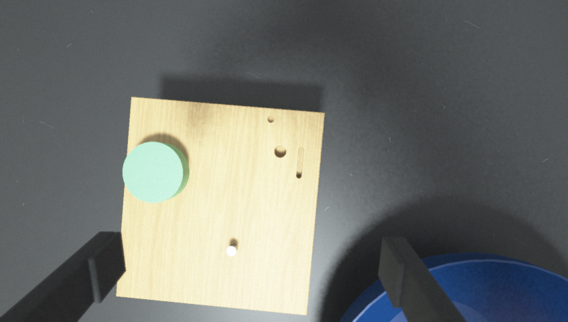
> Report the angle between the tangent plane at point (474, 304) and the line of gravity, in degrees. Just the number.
65
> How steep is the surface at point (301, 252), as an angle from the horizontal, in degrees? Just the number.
0
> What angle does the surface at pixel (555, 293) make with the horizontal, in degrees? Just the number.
58
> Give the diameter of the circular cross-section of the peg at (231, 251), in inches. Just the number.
0.3
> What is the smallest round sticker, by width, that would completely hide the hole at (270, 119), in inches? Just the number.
0.2
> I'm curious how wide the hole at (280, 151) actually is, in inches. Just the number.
0.4
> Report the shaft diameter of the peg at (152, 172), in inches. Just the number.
1.7
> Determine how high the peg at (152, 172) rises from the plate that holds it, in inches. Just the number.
0.6
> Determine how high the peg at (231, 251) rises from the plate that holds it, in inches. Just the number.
0.3
